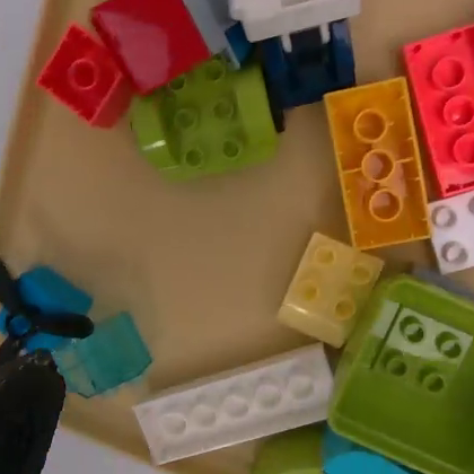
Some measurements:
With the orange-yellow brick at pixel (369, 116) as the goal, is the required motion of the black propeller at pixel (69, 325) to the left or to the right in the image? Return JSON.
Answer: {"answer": "right"}
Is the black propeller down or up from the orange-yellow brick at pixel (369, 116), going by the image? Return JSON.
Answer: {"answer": "down"}
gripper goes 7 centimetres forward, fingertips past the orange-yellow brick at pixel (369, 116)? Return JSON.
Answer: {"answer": false}
